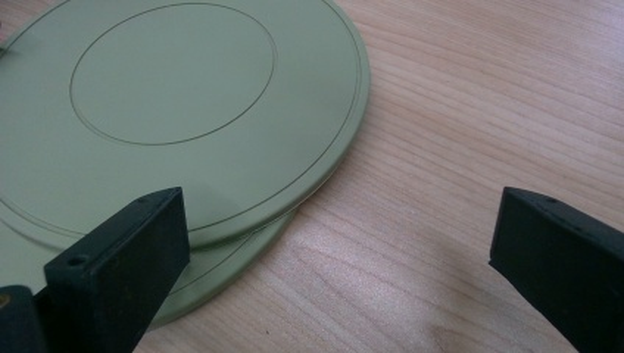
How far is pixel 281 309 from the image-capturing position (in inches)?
4.02

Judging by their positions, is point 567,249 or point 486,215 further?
point 486,215

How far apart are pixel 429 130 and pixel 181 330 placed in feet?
0.389

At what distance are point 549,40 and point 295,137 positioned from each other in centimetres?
14.5

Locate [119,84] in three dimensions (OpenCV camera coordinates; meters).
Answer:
(-0.078, -0.038, 0.130)

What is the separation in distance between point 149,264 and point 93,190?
0.057 meters

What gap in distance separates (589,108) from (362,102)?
0.340 feet

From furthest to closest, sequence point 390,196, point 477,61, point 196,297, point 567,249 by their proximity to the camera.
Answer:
1. point 477,61
2. point 390,196
3. point 196,297
4. point 567,249

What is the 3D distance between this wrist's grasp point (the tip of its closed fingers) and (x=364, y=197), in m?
0.014

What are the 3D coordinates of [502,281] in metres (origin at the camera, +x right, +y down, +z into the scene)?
(0.064, 0.035, 0.106)

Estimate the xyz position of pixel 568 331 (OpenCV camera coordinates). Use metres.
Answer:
(0.054, 0.032, 0.066)

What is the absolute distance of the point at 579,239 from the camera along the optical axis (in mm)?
62

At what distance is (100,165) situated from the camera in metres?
0.113

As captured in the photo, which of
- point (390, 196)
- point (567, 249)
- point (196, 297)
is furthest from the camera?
point (390, 196)

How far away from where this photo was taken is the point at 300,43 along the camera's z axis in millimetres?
139

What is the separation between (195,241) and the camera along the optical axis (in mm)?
102

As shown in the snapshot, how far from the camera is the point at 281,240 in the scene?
0.370ft

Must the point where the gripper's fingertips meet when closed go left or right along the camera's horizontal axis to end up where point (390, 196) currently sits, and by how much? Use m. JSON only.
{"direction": "right", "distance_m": 0.021}

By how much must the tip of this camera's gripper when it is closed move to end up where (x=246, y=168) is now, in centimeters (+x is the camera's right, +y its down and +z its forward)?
(-3.2, -1.1, 0.1)

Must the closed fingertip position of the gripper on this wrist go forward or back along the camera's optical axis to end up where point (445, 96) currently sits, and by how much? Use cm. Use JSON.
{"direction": "forward", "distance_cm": 3.1}

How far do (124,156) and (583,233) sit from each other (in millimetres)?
133

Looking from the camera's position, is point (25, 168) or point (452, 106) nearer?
point (25, 168)

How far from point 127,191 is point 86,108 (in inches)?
1.98

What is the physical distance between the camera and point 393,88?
146 millimetres

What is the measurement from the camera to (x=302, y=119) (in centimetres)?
12.2

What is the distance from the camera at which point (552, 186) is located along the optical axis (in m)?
0.122

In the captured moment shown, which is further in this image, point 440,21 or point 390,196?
point 440,21
